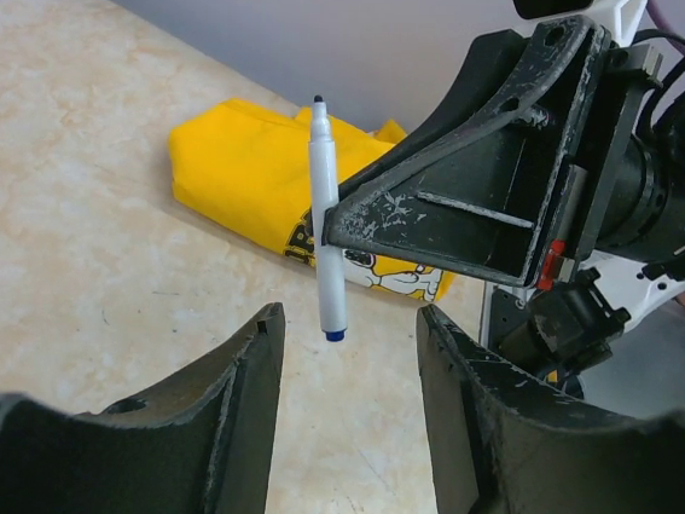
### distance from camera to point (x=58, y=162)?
~47.3 cm.

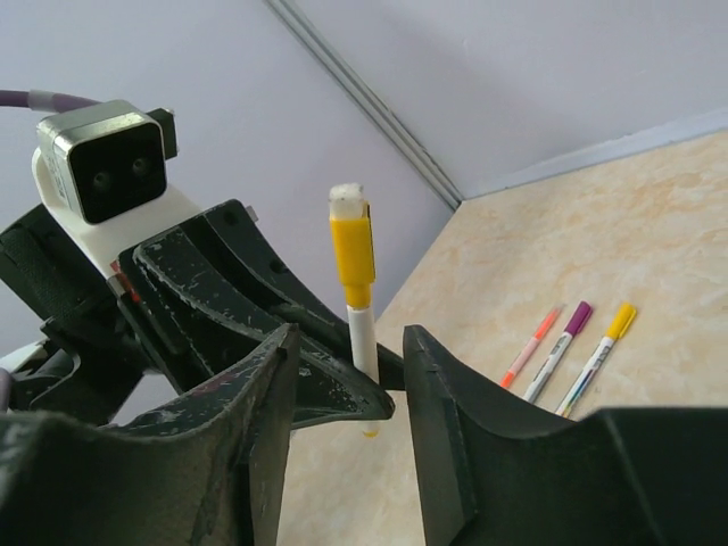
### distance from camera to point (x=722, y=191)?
~45.2 cm.

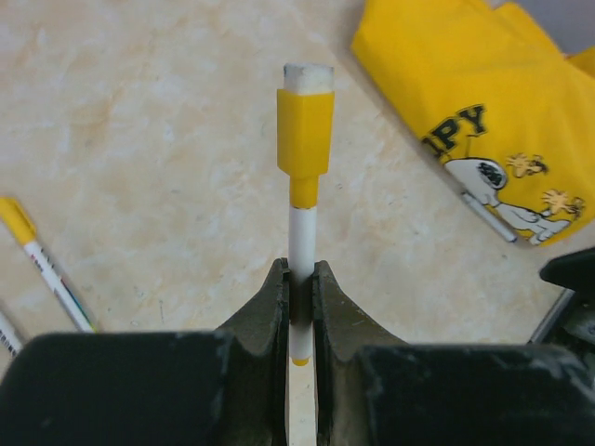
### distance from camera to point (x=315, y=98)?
~9.8 cm.

